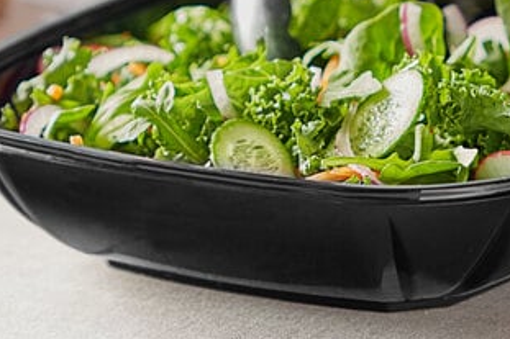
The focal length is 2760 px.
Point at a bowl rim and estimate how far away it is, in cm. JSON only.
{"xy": [404, 194], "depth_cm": 82.4}
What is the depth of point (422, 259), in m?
0.850
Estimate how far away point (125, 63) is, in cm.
97.2
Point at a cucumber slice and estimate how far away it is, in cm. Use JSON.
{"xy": [387, 115], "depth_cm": 88.0}
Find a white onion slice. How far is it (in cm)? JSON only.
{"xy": [127, 58], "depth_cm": 97.6}
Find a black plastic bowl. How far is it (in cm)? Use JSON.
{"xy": [328, 215], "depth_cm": 83.9}
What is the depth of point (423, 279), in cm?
85.7
